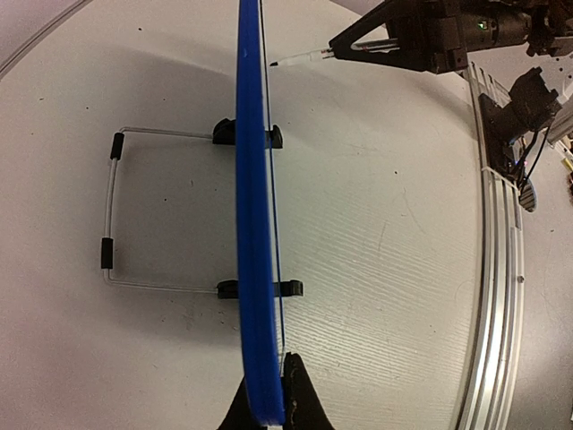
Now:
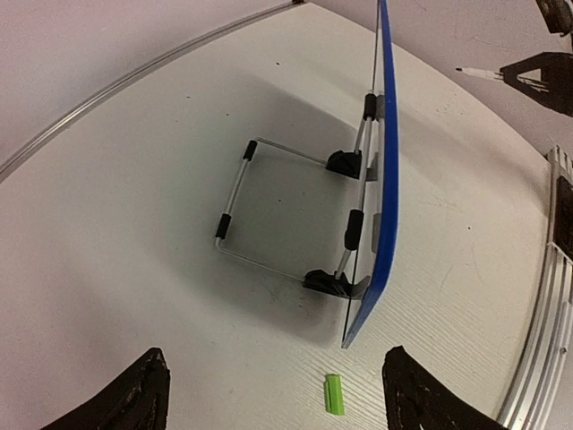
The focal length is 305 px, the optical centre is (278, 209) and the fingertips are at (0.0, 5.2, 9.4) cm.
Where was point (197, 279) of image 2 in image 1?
[97, 326]
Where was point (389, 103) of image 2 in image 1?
[244, 57]
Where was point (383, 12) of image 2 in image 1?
out of view
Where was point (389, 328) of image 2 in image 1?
[332, 313]
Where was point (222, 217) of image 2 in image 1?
[102, 242]
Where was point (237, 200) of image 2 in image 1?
[116, 213]
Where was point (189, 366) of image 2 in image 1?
[126, 422]
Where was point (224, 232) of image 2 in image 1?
[110, 261]
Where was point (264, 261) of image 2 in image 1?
[166, 281]
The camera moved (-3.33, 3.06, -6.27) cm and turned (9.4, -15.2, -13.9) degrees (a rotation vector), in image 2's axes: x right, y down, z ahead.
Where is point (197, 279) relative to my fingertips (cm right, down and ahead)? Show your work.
Match in image 1: (97, 326)
Lens distortion: too large to triangulate
Estimated depth ≈ 29.5 cm
Right of the camera ≈ -8.2 cm
Down from the camera ≈ 7.1 cm
Offset = (right, down, depth) − fingertips = (-8.2, 7.1, 29.5) − (0.0, 5.2, 9.4) = (-8.2, 1.9, 20.1) cm
Would closing now pinch that exact spot? no
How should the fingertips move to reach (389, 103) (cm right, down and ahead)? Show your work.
Match in image 1: (244, 57)
Lens distortion: too large to triangulate
Estimated depth ≈ 12.7 cm
Right of the camera ≈ 5.0 cm
Down from the camera ≈ -4.8 cm
Offset = (right, down, depth) − fingertips = (5.0, -4.8, 12.7) − (0.0, 5.2, 9.4) = (5.0, -10.0, 3.3) cm
Would closing now pinch that exact spot? no
